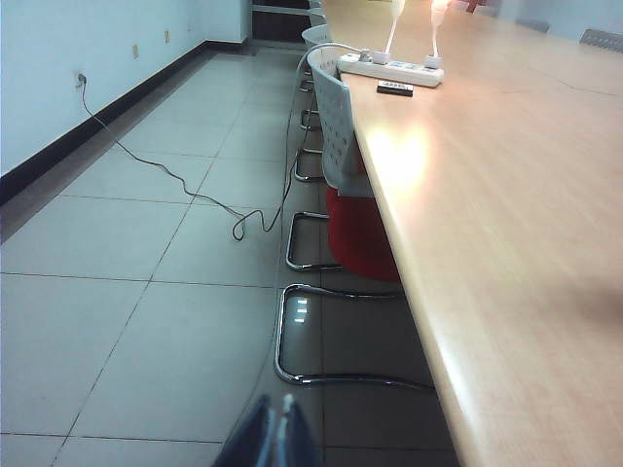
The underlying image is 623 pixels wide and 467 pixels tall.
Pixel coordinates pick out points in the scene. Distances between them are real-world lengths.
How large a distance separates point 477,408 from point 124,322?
136.6cm

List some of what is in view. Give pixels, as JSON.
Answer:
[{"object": "cable", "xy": [193, 194]}]

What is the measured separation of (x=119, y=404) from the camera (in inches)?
45.64

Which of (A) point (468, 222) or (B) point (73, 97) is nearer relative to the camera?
(A) point (468, 222)

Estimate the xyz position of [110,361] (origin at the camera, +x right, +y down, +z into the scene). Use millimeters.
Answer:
(-600, 364, 1275)

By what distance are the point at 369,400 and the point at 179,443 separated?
504 millimetres

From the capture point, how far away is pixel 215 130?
120.87 inches

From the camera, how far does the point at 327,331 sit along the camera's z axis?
145.5 centimetres

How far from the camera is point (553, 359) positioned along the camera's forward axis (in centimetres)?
31.1

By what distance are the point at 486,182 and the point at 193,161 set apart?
87.22 inches

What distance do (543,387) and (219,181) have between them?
2.220 meters

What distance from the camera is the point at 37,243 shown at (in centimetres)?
175.0

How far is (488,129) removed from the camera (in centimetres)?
82.8

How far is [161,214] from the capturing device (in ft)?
6.615

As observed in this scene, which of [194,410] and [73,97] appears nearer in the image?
[194,410]

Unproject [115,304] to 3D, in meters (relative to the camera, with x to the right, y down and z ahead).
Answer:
(-0.686, 0.233, 1.490)

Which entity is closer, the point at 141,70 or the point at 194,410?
the point at 194,410

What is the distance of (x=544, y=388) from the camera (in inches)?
11.36
